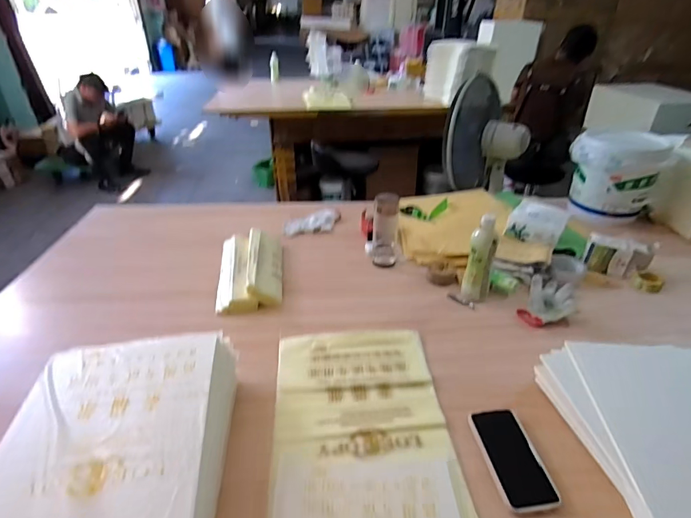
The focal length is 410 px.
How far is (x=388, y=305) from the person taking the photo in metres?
1.017

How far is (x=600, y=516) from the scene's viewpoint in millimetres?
577

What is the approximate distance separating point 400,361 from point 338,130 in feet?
6.657

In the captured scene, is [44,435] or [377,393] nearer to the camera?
[44,435]

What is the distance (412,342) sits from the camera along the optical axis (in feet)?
2.857

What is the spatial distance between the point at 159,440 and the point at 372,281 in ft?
2.104

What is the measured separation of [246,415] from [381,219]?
1.872 feet

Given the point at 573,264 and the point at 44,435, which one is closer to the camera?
the point at 44,435

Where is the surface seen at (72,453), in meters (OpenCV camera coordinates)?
(-0.360, 0.256, 0.545)

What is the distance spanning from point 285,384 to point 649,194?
1216 mm

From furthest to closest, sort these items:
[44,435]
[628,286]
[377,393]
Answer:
[628,286] → [377,393] → [44,435]

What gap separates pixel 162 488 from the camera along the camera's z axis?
1.666ft

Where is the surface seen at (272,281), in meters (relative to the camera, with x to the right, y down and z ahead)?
(-0.180, 0.054, 1.017)

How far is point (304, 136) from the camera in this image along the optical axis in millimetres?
2581

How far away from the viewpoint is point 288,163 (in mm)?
2696

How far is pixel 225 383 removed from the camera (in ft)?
2.246

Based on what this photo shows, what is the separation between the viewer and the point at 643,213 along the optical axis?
1.277m

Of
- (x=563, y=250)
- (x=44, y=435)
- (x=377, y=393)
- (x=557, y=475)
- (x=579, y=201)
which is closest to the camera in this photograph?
(x=44, y=435)

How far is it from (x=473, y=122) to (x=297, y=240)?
2.413 ft

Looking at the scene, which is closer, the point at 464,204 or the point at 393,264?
the point at 393,264

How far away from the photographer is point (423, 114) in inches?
100.75

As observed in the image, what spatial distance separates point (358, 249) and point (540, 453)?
26.79 inches

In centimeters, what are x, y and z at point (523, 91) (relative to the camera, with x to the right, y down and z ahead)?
(94.7, -89.2, 219.5)
